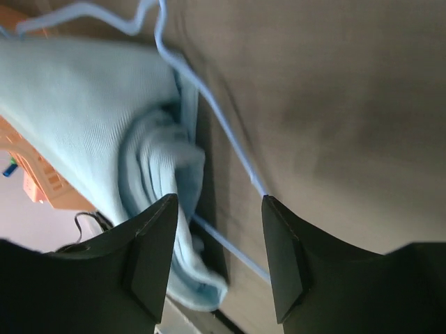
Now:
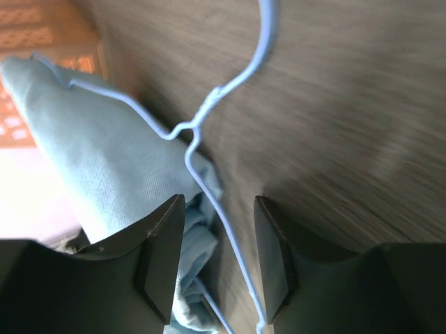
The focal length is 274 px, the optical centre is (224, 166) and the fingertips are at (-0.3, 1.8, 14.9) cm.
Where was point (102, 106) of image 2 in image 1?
[58, 43]
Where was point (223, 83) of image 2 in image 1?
out of view
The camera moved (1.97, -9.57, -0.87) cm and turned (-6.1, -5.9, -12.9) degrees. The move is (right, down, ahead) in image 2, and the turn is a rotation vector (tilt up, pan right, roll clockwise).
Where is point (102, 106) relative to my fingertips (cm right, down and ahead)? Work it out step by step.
Match in image 1: (58, 43)
Lens distortion: small
Without the rotation = (58, 43) rotated by (6.1, 5.9, 12.9) degrees = (120, -18)
Disparity in y = -18 - 106 = -124 px
Pixels from centre = -18 - 166 = -184 px
Depth = (focal length × move down - pixels from centre × move ahead) / disparity = (274 × (-9.57) - (-184) × (-0.87)) / (-124) = (-2622.18 - 160.08) / (-124) = -2782.26 / (-124) = 22.4 cm
Right of the camera ≈ -10.1 cm
Down from the camera ≈ -5.0 cm
Offset = (right, down, depth) - fingertips = (-10.1, -5.0, 22.4) - (-0.3, 1.8, 14.9) = (-9.8, -6.8, 7.5) cm
Between the fingers? no
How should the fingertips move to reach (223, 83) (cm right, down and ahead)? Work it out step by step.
Match in image 1: out of view, so can't triangulate
Depth ≈ 14.7 cm
Right of the camera = (x - centre x) × depth / focal length = (223 - 224) × 14.7 / 274 = -0.1 cm
Down from the camera = (y - centre y) × depth / focal length = (83 - 166) × 14.7 / 274 = -4.5 cm
Offset = (right, down, depth) - fingertips = (-0.1, -4.5, 14.7) - (-0.3, 1.8, 14.9) = (0.2, -6.3, -0.2) cm
Between the fingers? no
